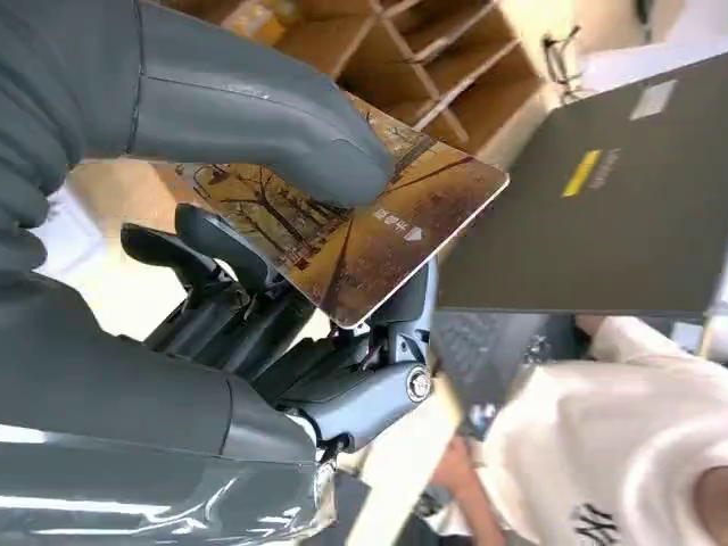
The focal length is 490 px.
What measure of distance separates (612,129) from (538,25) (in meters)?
0.19

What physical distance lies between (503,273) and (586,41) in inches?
19.60

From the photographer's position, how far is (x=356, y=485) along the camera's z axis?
43.7cm

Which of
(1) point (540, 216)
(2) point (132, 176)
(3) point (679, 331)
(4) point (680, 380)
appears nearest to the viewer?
(2) point (132, 176)

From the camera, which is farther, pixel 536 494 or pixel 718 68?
pixel 536 494

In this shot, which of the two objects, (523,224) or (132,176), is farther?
(523,224)

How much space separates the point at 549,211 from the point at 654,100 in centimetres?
17.3

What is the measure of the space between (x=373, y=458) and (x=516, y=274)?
0.22m

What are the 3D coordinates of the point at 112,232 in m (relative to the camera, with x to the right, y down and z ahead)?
(-0.134, -0.022, 0.268)

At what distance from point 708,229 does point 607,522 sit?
0.65 metres

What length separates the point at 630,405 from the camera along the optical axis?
0.81 meters

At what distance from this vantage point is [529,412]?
880mm

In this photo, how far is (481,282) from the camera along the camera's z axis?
42.6cm

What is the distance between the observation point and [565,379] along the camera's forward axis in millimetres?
879

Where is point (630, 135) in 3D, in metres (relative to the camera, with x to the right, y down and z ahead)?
(0.254, -0.131, 0.457)

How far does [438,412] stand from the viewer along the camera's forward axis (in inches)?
21.52

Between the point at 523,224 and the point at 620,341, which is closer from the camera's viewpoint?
the point at 523,224

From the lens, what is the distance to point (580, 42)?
0.70 m

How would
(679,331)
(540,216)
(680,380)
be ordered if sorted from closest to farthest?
(540,216) < (680,380) < (679,331)

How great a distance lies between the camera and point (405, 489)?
1.685 ft

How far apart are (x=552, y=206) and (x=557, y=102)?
28.1 centimetres

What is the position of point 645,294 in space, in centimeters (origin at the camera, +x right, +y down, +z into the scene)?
(17.8, 1.3, 30.3)

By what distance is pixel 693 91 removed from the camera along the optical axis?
0.45m
